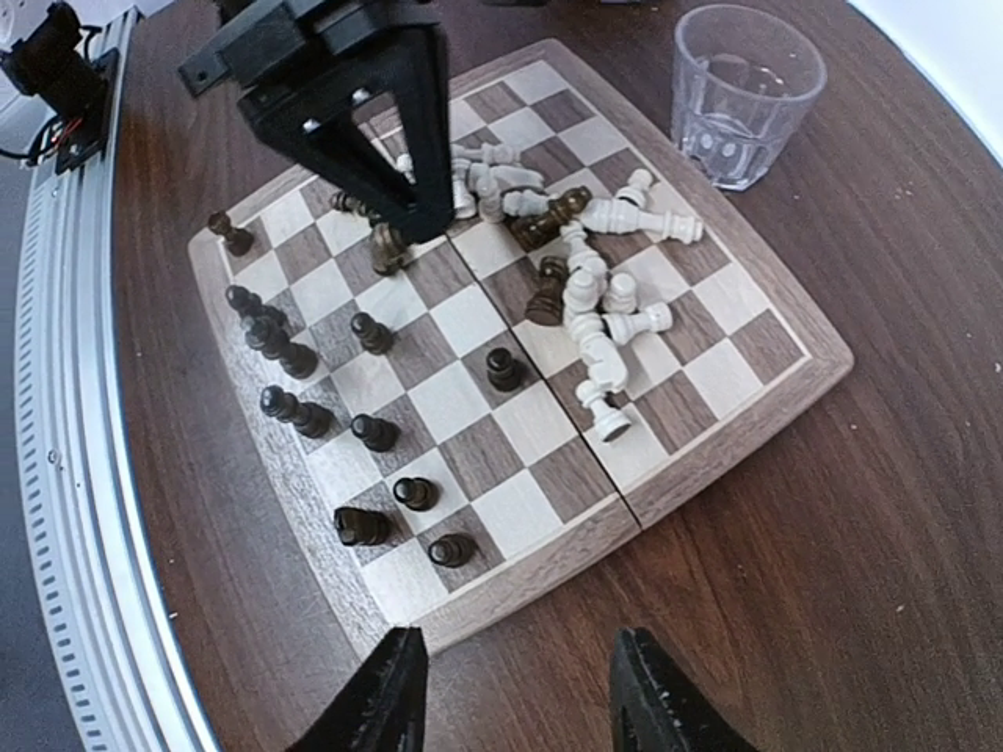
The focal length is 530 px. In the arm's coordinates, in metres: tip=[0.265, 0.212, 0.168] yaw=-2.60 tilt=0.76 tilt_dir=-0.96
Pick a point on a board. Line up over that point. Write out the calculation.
Board: pixel (549, 497)
Where the gripper would land: (538, 599)
Offset right in the picture ≈ 0.006 m
Offset up in the picture ≈ 0.045 m
Picture right, in the arm's axes = (cos(yaw), sin(yaw)) = (cos(-2.60), sin(-2.60)) = (-0.857, -0.516)
Picture up, in the arm's axes = (-sin(yaw), cos(yaw)) = (0.516, -0.857)
Move = offset right · picture right + offset up · picture up = 0.006 · (-0.857, -0.516) + 0.045 · (0.516, -0.857) = (0.018, -0.042) m
Target = tip + move = (0.265, 0.212) + (0.018, -0.042) = (0.283, 0.170) m
Length of the move = √(0.018² + (-0.042)²) = 0.046 m
Already lined up (within 0.02 m)? 0.046 ≥ 0.02, so no
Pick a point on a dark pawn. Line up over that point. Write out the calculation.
Dark pawn: pixel (311, 419)
Where the gripper would land: (538, 599)
Offset right in the picture ≈ -0.104 m
Offset up in the picture ≈ 0.081 m
Picture right, in the arm's axes = (cos(yaw), sin(yaw)) = (cos(-2.60), sin(-2.60)) = (-0.857, -0.516)
Picture up, in the arm's axes = (-sin(yaw), cos(yaw)) = (0.516, -0.857)
Move = offset right · picture right + offset up · picture up = -0.104 · (-0.857, -0.516) + 0.081 · (0.516, -0.857) = (0.131, -0.016) m
Target = tip + move = (0.265, 0.212) + (0.131, -0.016) = (0.396, 0.196) m
Length of the move = √(0.131² + (-0.016)²) = 0.132 m
Already lined up (within 0.02 m)? 0.132 ≥ 0.02, so no
